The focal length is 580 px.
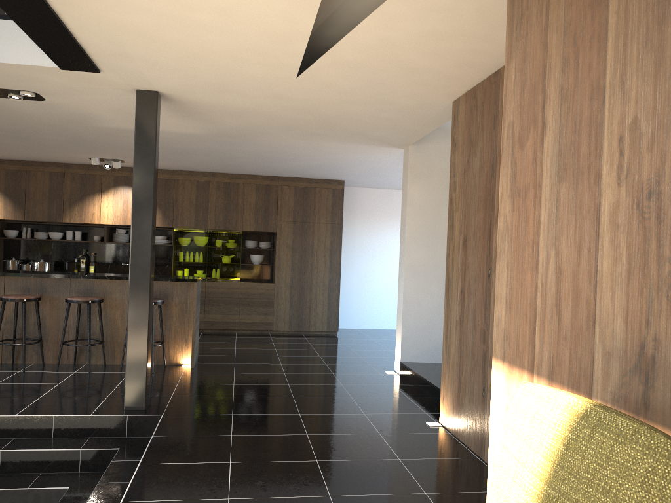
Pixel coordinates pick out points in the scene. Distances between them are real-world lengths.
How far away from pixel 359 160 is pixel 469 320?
13.5 ft

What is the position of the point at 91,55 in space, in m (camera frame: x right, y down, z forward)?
(-1.71, -1.42, 4.06)

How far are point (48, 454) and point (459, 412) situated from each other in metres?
3.13

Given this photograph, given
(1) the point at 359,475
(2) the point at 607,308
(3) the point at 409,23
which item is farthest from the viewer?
(1) the point at 359,475

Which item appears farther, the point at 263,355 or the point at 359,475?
the point at 263,355

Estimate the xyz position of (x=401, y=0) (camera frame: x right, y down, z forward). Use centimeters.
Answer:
(34, -134, 300)

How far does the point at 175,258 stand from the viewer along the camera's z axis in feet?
33.0

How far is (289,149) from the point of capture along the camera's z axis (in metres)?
7.32

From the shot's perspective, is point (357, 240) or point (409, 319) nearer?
point (409, 319)

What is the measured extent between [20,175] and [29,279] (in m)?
3.44

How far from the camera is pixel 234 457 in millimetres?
3856

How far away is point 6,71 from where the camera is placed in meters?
4.50

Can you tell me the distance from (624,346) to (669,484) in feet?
1.72

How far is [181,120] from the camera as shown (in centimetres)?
594

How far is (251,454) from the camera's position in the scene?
393 centimetres

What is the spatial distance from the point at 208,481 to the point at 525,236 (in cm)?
250

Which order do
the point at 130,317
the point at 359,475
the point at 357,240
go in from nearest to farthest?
the point at 359,475 → the point at 130,317 → the point at 357,240

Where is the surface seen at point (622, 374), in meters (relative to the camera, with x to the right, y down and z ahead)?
(0.67, 0.27, 1.36)

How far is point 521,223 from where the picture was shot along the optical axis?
1.87m

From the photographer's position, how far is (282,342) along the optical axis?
895 cm

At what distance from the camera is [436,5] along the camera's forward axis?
3038 millimetres

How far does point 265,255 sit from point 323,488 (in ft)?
24.7

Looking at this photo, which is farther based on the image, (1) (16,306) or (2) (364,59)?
(1) (16,306)
